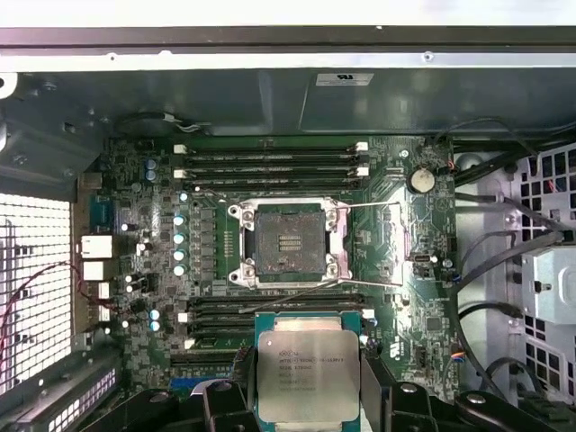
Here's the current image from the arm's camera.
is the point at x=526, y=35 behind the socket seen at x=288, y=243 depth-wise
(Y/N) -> N.
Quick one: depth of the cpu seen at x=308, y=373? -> 15.0 centimeters.
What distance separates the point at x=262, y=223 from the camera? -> 30.1 centimeters.
